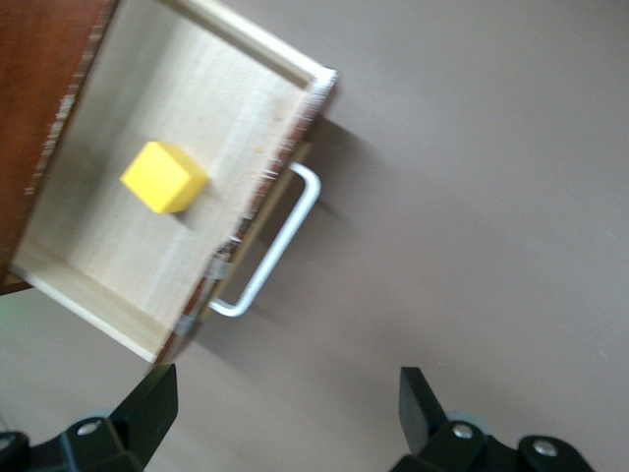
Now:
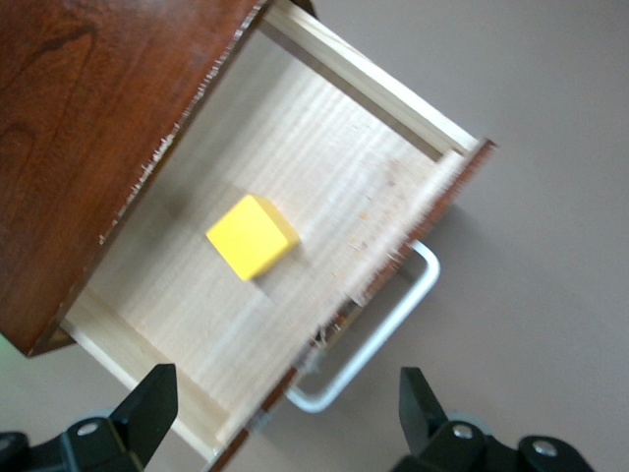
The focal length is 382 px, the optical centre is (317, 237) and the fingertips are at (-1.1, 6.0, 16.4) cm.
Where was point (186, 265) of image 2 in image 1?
[119, 213]
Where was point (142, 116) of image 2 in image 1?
[42, 81]
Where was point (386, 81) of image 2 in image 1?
[253, 29]
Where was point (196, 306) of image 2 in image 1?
[133, 247]
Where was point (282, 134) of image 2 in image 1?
[181, 87]
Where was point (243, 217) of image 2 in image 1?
[149, 162]
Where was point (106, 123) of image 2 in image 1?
[13, 90]
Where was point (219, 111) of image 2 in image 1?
[125, 72]
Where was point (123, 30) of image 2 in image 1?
[13, 6]
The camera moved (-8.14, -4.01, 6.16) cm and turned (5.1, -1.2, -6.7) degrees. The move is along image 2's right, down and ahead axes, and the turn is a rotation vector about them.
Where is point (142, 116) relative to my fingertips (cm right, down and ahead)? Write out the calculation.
Match in image 1: (42, 81)
Lens distortion: small
Without the rotation = (42, 81) rotated by (-5.1, 1.2, 6.7) degrees = (80, 93)
Shift in x = 80 - 142 = -62 px
Pixels from centre = 80 - 317 = -237 px
Depth = (focal length * move right - pixels from centre * move ahead) / shift = (382 * (-8.14) - (-237) * 6.16) / (-62) = (-3109.48 - (-1459.92)) / (-62) = -1649.56 / (-62) = 26.6 cm
Right of the camera = (x - centre x) * depth / focal length = (142 - 317) * 26.6 / 382 = -12.2 cm
Down from the camera = (y - centre y) * depth / focal length = (116 - 237) * 26.6 / 382 = -8.4 cm
From the fingertips = (right, down, depth) - fingertips = (-12.2, -8.4, 26.6) - (-1.1, 6.0, 16.4) = (-11.1, -14.4, 10.2) cm
Would closing now pinch that exact spot? no
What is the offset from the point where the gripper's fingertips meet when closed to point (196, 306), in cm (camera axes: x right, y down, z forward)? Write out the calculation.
Match in image 1: (133, 247)
Lens distortion: small
Without the rotation = (133, 247) rotated by (-5.1, 1.2, 6.7) degrees = (140, 260)
Shift in x = 140 - 196 = -56 px
Pixels from centre = 140 - 317 = -177 px
Depth = (focal length * move right - pixels from centre * move ahead) / shift = (382 * (-8.14) - (-177) * 6.16) / (-56) = (-3109.48 - (-1090.32)) / (-56) = -2019.16 / (-56) = 36.1 cm
Right of the camera = (x - centre x) * depth / focal length = (196 - 317) * 36.1 / 382 = -11.4 cm
Down from the camera = (y - centre y) * depth / focal length = (306 - 237) * 36.1 / 382 = 6.5 cm
From the fingertips = (right, down, depth) - fingertips = (-11.4, 6.5, 36.1) - (-1.1, 6.0, 16.4) = (-10.3, 0.5, 19.7) cm
Would closing now pinch that exact spot? no
